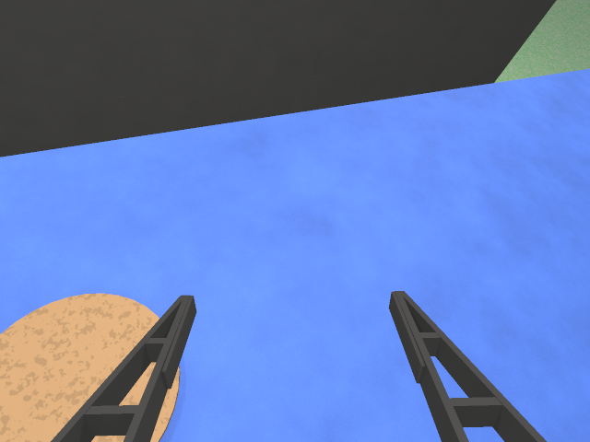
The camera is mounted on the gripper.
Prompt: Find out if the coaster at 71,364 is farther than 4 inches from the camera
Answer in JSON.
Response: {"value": true}

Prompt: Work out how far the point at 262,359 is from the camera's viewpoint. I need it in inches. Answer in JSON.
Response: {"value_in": 7.8}

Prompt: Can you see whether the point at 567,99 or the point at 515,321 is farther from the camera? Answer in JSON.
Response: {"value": "point at 567,99"}

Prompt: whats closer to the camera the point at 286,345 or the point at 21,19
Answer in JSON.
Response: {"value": "point at 286,345"}

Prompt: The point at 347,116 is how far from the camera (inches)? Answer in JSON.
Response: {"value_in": 13.2}

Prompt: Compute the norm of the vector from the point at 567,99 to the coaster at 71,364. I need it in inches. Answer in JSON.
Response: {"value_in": 22.7}

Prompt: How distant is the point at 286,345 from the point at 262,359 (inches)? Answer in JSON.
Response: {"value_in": 0.6}

